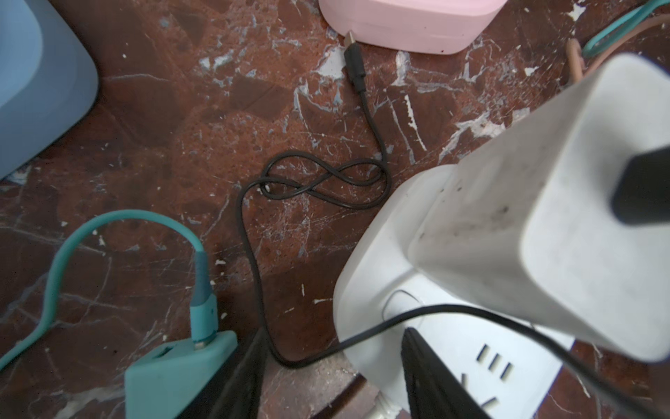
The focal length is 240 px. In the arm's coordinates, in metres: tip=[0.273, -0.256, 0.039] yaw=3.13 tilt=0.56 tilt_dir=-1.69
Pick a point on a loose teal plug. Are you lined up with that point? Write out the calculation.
Loose teal plug: at (173, 377)
Where the gripper would land: (327, 316)
Gap right in the picture ≈ -0.064 m
Gap up in the picture ≈ -0.013 m
Picture right, in the arm's axes = (cos(yaw), sin(yaw)) = (cos(3.13), sin(3.13)) = (-1.000, 0.012)
Picture up, in the arm's axes = (-sin(yaw), cos(yaw)) = (-0.012, -1.000)
Move = gap right × picture right + gap up × picture up = -0.064 × (-1.000, 0.012) + (-0.013) × (-0.012, -1.000) = (0.064, 0.012) m
New position = tip + move = (0.273, -0.256) + (0.064, 0.012) = (0.337, -0.244) m
Distance to move = √(0.064² + 0.012²) = 0.065 m
Lined up (within 0.02 m)? 0.065 ≥ 0.02, so no
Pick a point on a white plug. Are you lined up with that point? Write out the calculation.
White plug: at (543, 236)
Where the gripper would land: (327, 316)
Gap right in the picture ≈ 0.036 m
Gap up in the picture ≈ 0.040 m
Picture right, in the arm's axes = (cos(yaw), sin(yaw)) = (cos(3.13), sin(3.13)) = (-1.000, 0.012)
Picture up, in the arm's axes = (-sin(yaw), cos(yaw)) = (-0.012, -1.000)
Move = gap right × picture right + gap up × picture up = 0.036 × (-1.000, 0.012) + 0.040 × (-0.012, -1.000) = (-0.036, -0.040) m
New position = tip + move = (0.273, -0.256) + (-0.036, -0.040) = (0.237, -0.296) m
Distance to move = √((-0.036)² + (-0.040)²) = 0.054 m
Lined up (within 0.02 m)? 0.054 ≥ 0.02, so no
